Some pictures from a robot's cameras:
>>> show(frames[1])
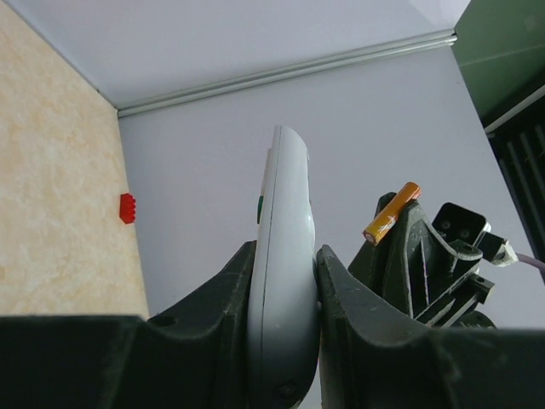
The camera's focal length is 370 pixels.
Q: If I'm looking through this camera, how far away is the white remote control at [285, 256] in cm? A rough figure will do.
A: 11
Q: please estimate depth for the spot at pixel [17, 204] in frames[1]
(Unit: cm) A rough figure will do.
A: 50
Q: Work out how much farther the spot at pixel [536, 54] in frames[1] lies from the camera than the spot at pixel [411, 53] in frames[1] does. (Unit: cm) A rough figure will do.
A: 79
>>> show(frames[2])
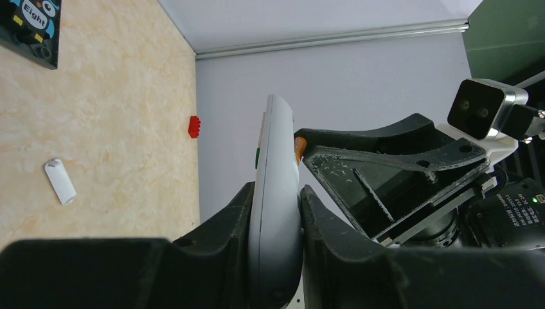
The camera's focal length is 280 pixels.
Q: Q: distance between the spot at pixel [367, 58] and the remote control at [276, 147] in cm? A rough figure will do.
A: 94
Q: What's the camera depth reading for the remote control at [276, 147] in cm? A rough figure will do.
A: 14
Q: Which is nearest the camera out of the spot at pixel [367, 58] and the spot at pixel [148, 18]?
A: spot at pixel [148, 18]
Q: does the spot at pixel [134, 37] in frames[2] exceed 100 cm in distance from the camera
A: no
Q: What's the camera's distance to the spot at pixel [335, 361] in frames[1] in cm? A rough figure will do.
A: 8
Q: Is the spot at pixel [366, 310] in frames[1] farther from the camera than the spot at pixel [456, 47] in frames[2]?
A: no
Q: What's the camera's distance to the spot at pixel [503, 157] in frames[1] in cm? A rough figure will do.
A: 253
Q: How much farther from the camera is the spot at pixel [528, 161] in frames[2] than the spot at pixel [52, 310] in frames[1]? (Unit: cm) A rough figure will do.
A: 149
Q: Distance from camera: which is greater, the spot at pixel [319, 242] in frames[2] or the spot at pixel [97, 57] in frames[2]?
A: spot at pixel [97, 57] in frames[2]
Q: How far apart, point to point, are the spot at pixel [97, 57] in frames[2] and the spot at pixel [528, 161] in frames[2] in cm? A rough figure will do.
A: 266
